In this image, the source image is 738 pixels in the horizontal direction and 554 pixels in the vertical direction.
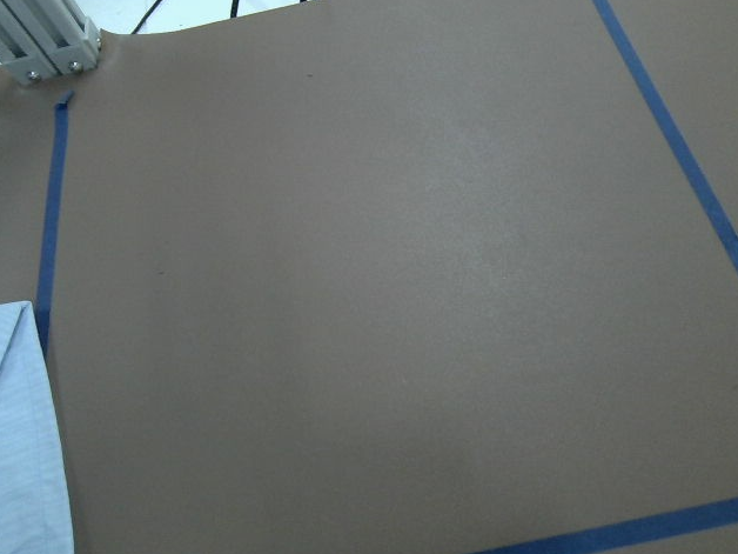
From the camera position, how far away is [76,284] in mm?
336

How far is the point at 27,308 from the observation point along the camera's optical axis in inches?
12.91

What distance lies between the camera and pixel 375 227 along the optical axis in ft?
1.078

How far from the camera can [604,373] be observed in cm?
27.5

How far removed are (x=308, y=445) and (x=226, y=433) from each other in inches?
1.76

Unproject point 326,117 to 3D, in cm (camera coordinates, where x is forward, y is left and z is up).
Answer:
(37.1, 2.9, 10.9)

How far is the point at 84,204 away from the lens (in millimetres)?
363

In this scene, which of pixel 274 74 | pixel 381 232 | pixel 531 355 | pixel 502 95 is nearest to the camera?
pixel 531 355

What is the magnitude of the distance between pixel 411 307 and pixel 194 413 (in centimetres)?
13.0

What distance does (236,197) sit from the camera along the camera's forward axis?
0.351 meters

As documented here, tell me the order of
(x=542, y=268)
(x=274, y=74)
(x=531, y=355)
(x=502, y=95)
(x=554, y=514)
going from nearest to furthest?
(x=554, y=514)
(x=531, y=355)
(x=542, y=268)
(x=502, y=95)
(x=274, y=74)

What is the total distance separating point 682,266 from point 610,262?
0.037m

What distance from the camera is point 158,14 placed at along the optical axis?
0.455 meters

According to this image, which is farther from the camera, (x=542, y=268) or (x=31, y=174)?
(x=31, y=174)

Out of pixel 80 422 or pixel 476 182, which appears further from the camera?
pixel 476 182

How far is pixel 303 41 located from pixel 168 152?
0.429 feet

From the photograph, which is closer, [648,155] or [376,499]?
[376,499]

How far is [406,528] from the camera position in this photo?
0.834 ft

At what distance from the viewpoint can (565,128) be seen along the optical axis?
34.4cm

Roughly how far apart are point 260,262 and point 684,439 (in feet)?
0.794

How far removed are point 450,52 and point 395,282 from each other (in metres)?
0.183

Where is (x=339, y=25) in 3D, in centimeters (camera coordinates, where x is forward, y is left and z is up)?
(40.9, 2.3, 19.0)

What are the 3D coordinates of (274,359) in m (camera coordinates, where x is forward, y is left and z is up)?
(0.299, 0.052, -0.045)
